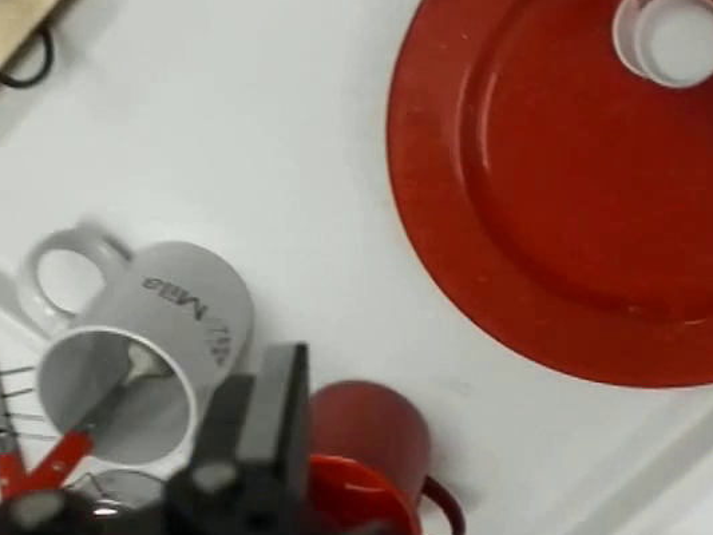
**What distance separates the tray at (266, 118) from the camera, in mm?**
501 mm.

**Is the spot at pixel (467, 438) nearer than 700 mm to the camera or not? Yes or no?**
Yes.

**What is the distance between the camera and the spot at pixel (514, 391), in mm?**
536 mm.

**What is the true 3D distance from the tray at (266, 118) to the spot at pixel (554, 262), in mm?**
164 mm.

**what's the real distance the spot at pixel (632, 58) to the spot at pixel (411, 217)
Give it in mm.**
129 mm.

